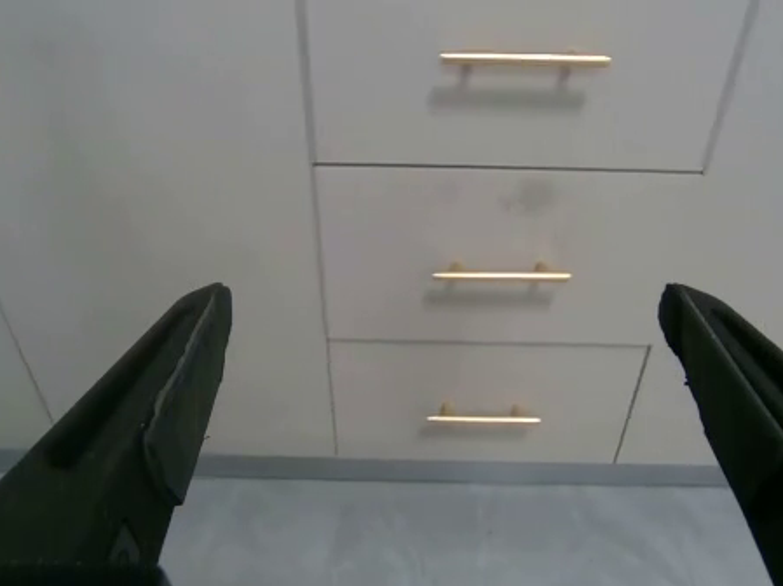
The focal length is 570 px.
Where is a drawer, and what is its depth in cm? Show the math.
Pixel: (407, 110)
Edge pixels: (313, 85), (724, 85)
Span in pixels = 724 - 313 = 411 px
Real span: about 38.6 cm
Distance = focal length * real span / span in pixels = 570 * 38.6 / 411 = 53.5 cm
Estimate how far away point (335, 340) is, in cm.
72.0
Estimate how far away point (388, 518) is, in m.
0.843
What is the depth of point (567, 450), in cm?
84.6
